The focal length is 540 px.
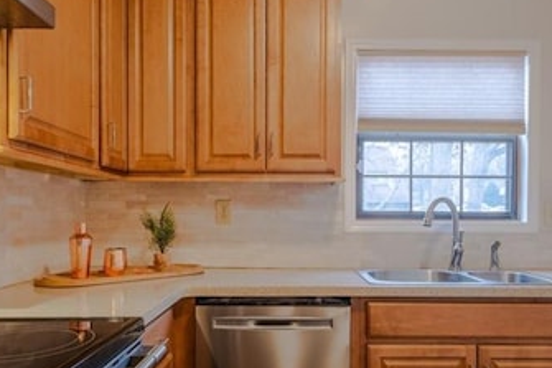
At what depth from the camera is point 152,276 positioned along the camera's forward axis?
2.20 m

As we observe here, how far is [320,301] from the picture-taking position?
6.62 ft

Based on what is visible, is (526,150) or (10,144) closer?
(10,144)

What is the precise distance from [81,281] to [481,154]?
2.06 m

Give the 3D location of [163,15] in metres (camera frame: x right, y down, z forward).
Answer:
(-0.49, -0.73, 2.44)

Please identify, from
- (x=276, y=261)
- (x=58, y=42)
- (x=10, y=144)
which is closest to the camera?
(x=10, y=144)

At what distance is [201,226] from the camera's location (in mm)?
2690

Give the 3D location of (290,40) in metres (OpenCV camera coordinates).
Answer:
(0.07, -0.63, 2.42)

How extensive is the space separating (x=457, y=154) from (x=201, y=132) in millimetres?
1352

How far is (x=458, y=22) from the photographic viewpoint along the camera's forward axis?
109 inches

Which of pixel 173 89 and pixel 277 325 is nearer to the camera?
pixel 277 325

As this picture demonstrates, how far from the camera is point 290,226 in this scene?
2.70 meters

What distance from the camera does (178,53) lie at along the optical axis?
243cm

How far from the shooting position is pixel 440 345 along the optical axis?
2.00m

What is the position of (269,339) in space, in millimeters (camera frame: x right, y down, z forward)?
(-23, 586, 1989)

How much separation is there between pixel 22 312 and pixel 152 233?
1055 mm

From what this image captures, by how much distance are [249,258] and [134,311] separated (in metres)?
1.20

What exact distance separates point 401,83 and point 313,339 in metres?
1.44

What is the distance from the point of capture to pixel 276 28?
2.42 meters

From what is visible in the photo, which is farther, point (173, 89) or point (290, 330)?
point (173, 89)

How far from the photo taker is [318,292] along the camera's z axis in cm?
201

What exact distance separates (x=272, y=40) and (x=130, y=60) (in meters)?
0.62

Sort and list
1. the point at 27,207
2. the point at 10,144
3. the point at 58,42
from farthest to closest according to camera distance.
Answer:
the point at 27,207 → the point at 58,42 → the point at 10,144
